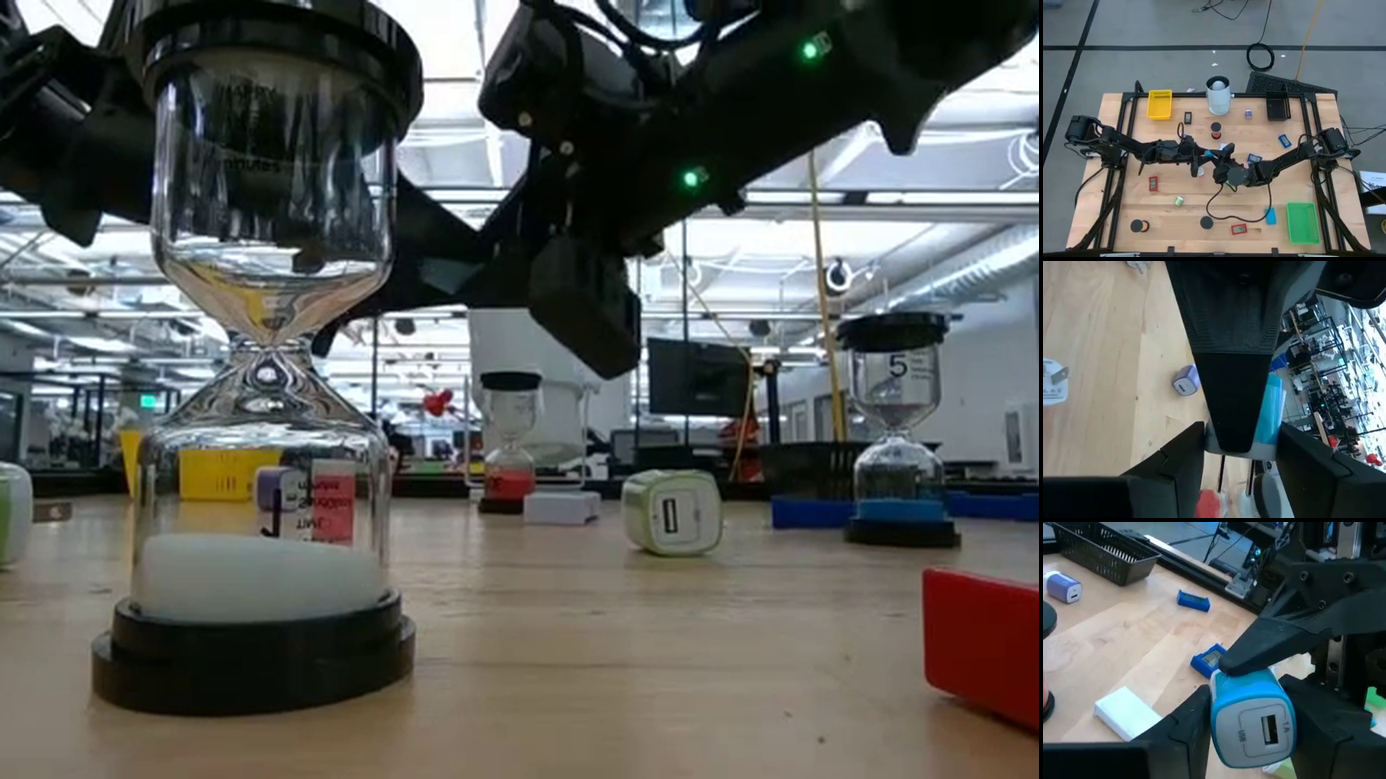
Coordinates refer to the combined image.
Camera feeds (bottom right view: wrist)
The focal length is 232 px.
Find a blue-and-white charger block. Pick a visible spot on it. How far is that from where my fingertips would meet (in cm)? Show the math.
Where the fingertips would meet: pixel (1244, 693), depth ≈ 11.0 cm
Blue-and-white charger block: pixel (1251, 716), depth ≈ 7.6 cm
Forward = object depth - fingertip depth = 7.6 - 11.0 = -3.4 cm
Right of the fingertips ≈ -0.1 cm
Down from the fingertips ≈ 0.2 cm
Straight-line distance = sqrt(forward^2 + right^2 + down^2) = sqrt((-3.4)^2 + (-0.1)^2 + 0.2^2) = 3.4 cm
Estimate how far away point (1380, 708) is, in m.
0.442
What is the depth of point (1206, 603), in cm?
45.4
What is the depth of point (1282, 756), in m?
0.079
